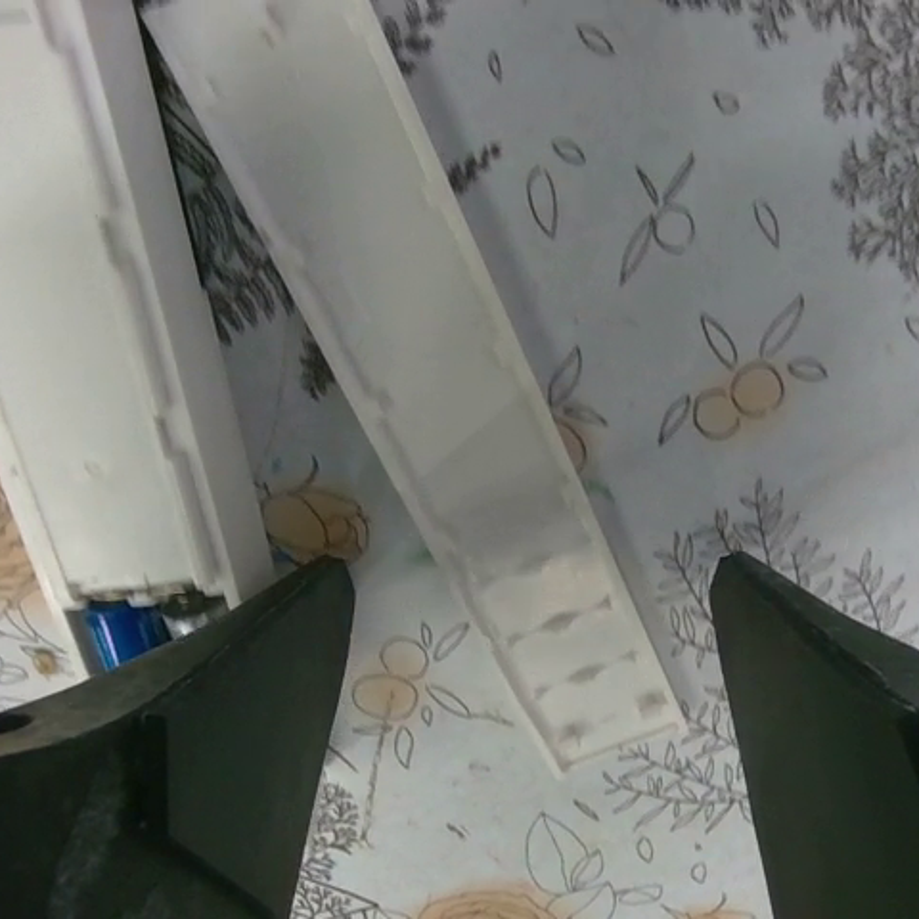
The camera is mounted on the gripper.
Could you estimate how far the blue battery is from the fingertips of the gripper?
[A] 2 centimeters [B] 5 centimeters [C] 3 centimeters [D] 7 centimeters
=> D
